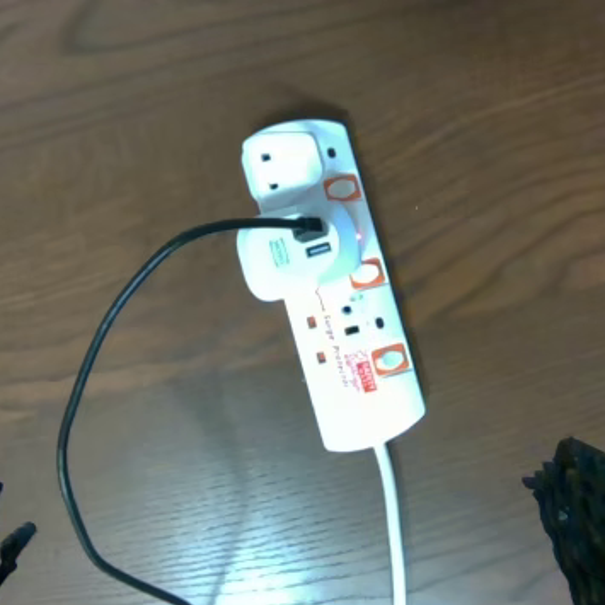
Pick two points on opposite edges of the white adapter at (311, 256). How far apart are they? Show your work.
True span ≈ 20.4 cm
Opposite edges: (274, 127), (366, 446)
Span in the image = sqrt((366 - 274)^2 + (446 - 127)^2) = 332 px
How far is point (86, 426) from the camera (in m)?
0.396
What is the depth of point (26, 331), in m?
0.406
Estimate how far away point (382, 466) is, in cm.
34.8
